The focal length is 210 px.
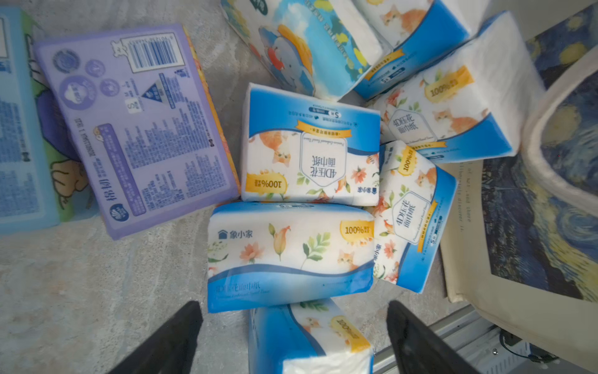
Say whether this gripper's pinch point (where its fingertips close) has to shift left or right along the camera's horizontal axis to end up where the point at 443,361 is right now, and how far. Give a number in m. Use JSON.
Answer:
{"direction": "right", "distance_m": 0.043}

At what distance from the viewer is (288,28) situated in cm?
16.2

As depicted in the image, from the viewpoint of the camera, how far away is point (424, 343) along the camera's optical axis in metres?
0.068

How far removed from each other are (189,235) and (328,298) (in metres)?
0.149

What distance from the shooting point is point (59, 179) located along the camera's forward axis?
14.5 cm

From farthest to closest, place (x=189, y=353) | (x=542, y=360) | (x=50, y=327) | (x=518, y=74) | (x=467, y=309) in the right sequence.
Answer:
(x=542, y=360)
(x=467, y=309)
(x=50, y=327)
(x=518, y=74)
(x=189, y=353)

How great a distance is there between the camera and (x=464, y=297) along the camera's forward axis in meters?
0.299

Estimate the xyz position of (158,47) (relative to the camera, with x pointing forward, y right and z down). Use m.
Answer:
(0.156, -0.101, -0.100)

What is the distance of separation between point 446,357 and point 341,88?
0.541 ft

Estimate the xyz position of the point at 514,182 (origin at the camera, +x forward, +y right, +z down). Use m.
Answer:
(0.209, 0.220, -0.007)

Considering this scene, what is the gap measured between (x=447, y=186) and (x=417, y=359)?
0.203 m

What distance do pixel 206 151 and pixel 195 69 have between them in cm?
6.1

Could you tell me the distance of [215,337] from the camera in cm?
22.6

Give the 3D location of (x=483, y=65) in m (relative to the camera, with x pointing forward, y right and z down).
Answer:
(0.153, 0.138, -0.086)

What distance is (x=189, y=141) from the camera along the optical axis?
163 mm

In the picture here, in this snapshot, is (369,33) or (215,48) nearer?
(369,33)

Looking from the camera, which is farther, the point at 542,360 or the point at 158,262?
the point at 542,360

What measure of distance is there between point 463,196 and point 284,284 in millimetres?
255

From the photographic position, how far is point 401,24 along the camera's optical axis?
16.4 cm

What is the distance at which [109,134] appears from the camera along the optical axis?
148mm

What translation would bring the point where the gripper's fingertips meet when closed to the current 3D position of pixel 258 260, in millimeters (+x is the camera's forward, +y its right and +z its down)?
(50, -25, -5)

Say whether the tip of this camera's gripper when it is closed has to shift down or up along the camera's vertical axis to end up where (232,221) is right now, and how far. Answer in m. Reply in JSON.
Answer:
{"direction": "up", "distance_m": 0.031}

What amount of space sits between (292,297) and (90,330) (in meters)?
0.198

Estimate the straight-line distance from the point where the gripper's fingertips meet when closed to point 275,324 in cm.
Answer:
6.0

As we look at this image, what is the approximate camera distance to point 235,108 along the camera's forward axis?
0.226 metres

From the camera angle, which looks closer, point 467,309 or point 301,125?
point 301,125

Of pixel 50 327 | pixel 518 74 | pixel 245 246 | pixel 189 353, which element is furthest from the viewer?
pixel 50 327
